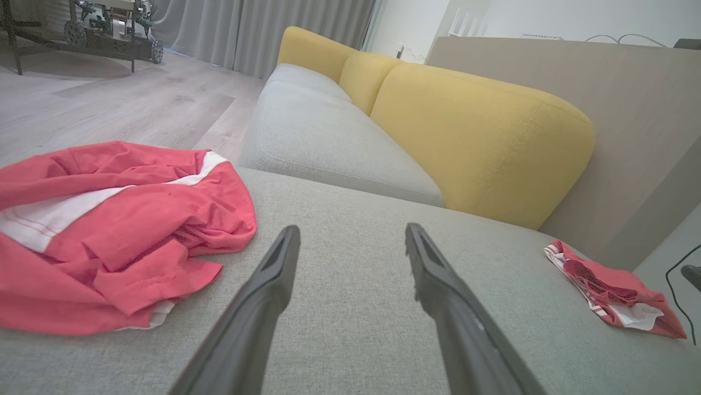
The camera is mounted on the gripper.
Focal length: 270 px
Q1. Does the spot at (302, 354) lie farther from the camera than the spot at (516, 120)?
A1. No.

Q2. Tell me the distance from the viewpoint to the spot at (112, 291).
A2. Approximately 160 mm.

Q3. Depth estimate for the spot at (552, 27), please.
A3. Looks like 1127 mm.

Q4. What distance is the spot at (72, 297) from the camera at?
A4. 156 mm.

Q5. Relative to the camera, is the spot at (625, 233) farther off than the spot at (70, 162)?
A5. Yes.

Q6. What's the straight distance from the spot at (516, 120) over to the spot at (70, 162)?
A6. Close to 828 mm.

